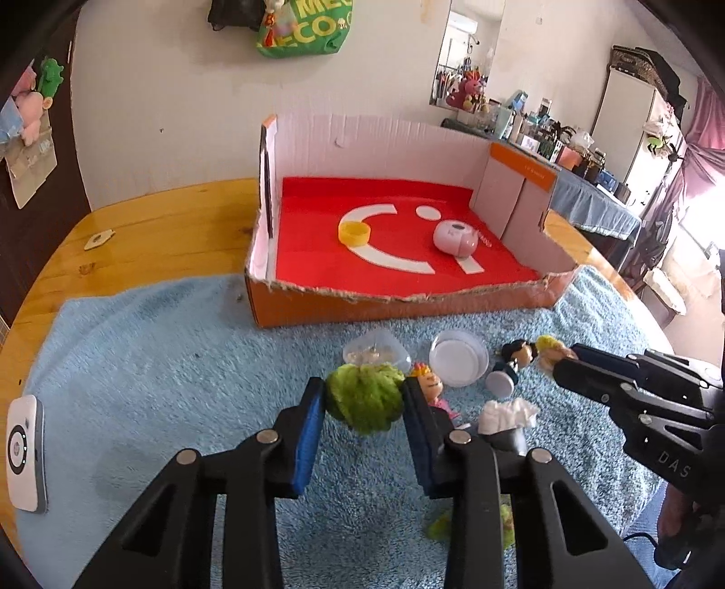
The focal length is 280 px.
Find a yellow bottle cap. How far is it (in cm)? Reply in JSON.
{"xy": [355, 233], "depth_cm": 26.3}
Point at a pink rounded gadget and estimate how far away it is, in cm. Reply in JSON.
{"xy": [454, 236], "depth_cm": 25.1}
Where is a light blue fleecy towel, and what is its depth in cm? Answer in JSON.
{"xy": [171, 384], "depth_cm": 14.2}
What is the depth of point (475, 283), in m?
0.23
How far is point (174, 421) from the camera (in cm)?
12.7
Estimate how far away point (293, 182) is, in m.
0.29
